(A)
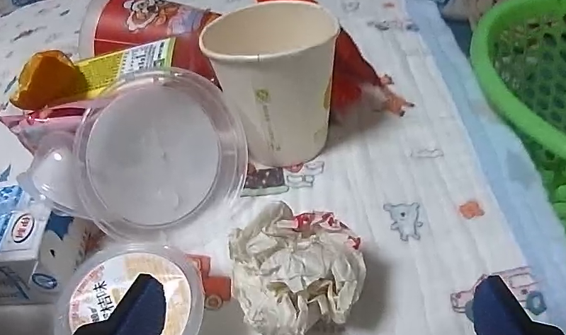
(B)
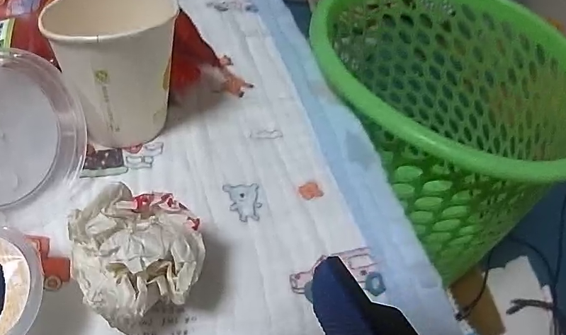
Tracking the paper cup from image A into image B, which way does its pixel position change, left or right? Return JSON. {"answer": "left"}
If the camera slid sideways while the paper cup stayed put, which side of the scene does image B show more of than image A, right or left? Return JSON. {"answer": "right"}
